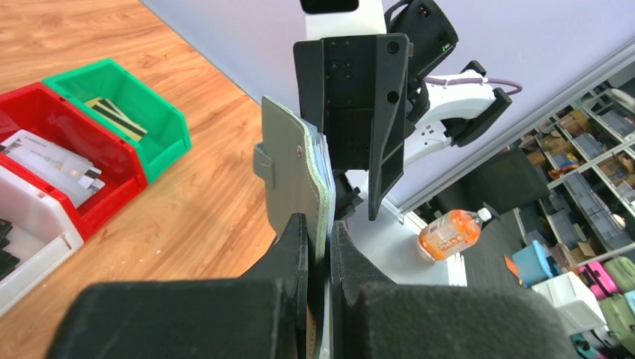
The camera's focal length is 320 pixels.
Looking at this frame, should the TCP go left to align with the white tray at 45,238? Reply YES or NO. YES.
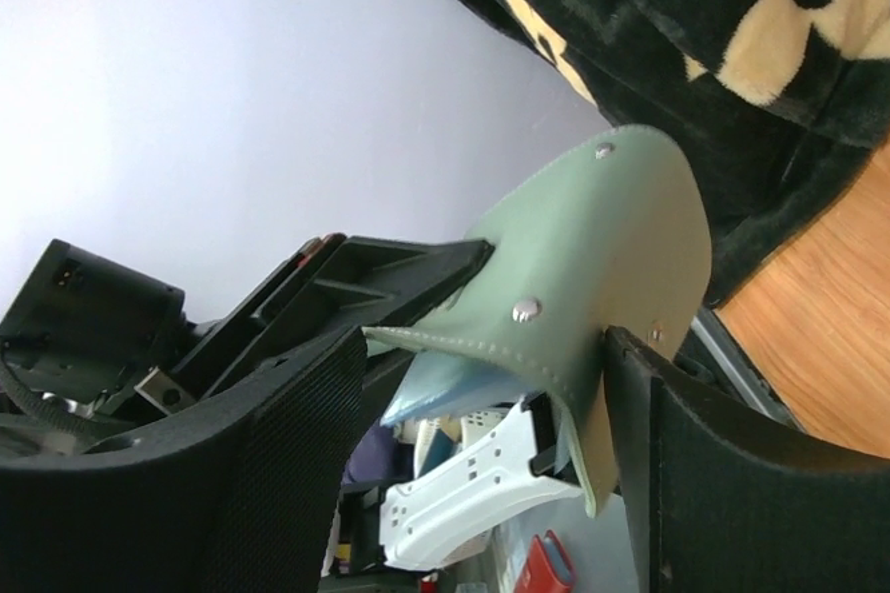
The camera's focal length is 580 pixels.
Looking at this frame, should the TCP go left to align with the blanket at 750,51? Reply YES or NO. NO.
